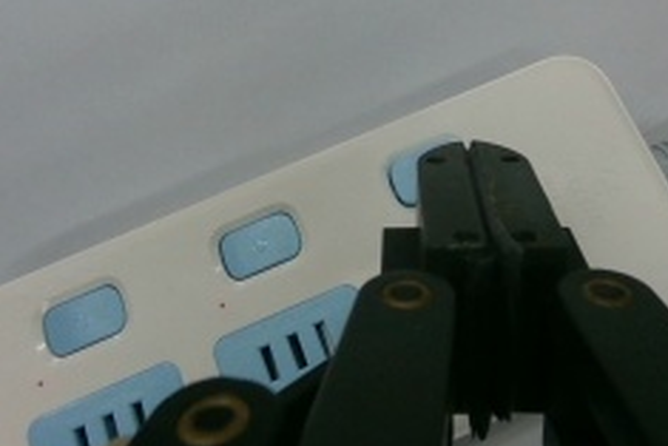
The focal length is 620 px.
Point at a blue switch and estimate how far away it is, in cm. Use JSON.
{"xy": [83, 319], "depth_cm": 13.8}
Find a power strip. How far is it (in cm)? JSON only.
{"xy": [214, 294], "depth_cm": 13.8}
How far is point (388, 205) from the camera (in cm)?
14.3
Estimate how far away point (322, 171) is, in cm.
14.6
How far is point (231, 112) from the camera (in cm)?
18.3
